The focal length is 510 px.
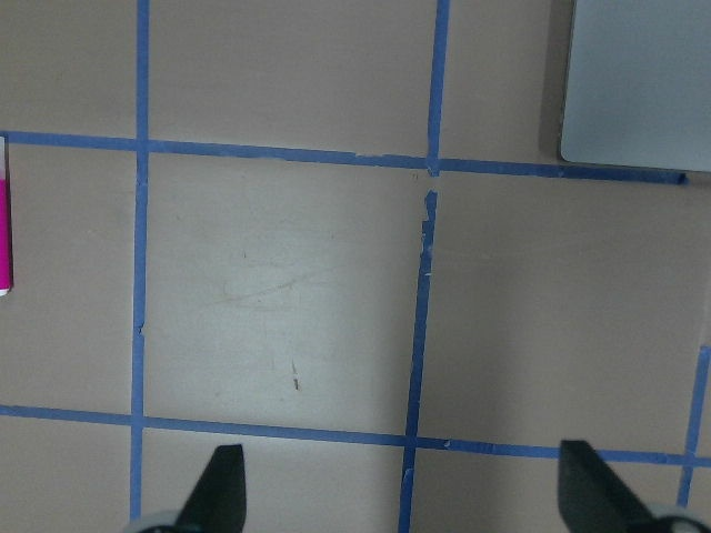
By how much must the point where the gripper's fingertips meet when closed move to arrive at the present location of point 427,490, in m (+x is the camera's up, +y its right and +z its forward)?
(-0.151, 0.050, 0.317)

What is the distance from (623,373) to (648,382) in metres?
0.023

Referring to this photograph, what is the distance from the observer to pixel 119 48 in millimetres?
434

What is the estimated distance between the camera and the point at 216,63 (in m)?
0.434

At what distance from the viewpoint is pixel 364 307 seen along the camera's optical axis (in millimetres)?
457

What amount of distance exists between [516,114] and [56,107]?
394 millimetres

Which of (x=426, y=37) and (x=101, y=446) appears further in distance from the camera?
(x=101, y=446)

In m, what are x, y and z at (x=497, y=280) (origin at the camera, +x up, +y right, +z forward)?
(-0.013, 0.119, 0.446)

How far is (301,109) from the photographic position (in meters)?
0.436

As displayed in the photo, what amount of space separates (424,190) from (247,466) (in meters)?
0.303

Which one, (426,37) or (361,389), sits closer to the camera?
(426,37)

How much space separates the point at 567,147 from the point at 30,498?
586 millimetres

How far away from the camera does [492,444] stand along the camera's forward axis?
46.8 cm

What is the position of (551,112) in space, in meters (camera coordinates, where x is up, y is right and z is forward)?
(0.128, 0.159, 0.428)

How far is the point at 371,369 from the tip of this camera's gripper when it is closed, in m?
0.306

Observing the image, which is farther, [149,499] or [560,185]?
[149,499]

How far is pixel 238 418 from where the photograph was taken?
47.6 centimetres

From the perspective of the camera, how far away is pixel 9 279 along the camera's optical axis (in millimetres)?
461

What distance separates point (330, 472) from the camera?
47.9cm

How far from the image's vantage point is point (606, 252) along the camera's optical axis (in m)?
0.428

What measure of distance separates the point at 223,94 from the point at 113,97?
9.6 centimetres

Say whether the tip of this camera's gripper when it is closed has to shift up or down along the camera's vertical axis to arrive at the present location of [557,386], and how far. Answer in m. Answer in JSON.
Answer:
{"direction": "down", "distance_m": 0.048}

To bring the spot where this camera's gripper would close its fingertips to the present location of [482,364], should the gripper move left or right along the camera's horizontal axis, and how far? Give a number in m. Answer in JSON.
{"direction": "right", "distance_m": 0.097}

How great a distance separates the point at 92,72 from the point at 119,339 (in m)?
0.235

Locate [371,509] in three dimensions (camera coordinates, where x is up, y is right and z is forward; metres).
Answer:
(-0.229, 0.010, 0.483)
